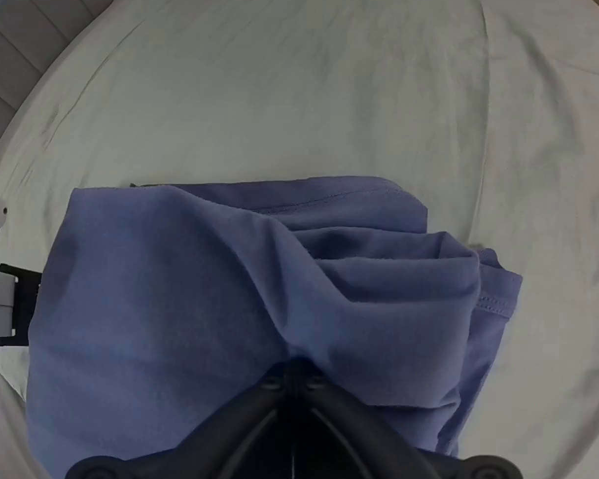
Depth of the surface at column 362, row 17 from the viewer? Roughly is fine.
Answer: Around 0.20 metres
How far into the scene is the surface at column 399, row 49, counting from the camera? Roughly is fine.
Answer: Around 0.17 metres
Estimate the camera's range to the surface at column 264, row 447. Roughly is fine.
Answer: Around 0.06 metres
Which sits further from the lens, the surface at column 417, row 146 or the surface at column 369, row 409?
Answer: The surface at column 417, row 146
